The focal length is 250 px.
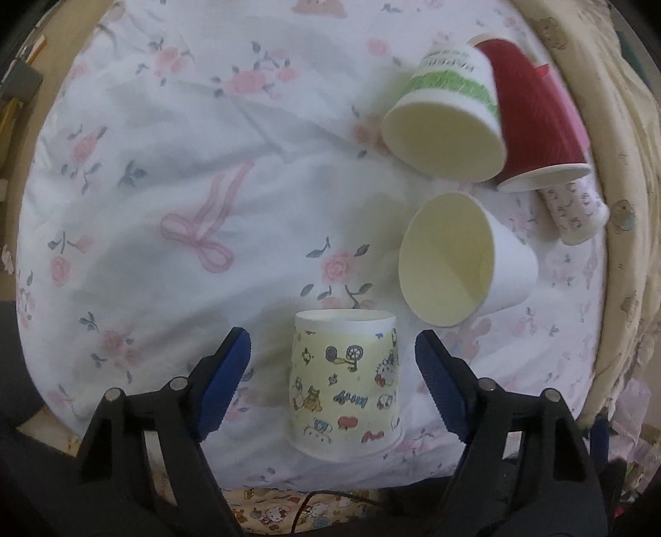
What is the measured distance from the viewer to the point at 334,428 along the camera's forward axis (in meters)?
0.097

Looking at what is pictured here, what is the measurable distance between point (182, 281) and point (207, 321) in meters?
0.028

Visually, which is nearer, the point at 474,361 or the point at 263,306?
the point at 263,306

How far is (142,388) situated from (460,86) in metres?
0.259

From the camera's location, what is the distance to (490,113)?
0.302ft

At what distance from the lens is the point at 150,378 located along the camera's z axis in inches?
4.81

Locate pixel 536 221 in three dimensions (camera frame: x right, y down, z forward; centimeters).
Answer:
(19.9, -4.3, 18.6)

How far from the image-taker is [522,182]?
15.5 centimetres

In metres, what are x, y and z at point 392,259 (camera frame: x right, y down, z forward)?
(0.039, -0.004, 0.160)

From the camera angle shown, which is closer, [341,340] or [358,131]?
[341,340]

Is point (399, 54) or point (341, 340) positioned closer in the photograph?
point (341, 340)

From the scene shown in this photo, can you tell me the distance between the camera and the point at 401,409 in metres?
0.169

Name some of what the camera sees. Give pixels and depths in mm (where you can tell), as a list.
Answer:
- red cup (537, 119)
- floral sheet (165, 206): 120 mm
- cartoon-print cup (345, 380): 102 mm
- plain white cup (463, 257): 115 mm
- green-banded cup (448, 111): 93 mm
- small patterned cup (574, 208)

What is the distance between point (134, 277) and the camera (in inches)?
4.60

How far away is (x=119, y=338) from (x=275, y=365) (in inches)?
4.18

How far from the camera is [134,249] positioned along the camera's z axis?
11.6cm

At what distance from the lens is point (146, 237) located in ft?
0.387

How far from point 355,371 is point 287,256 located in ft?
0.242
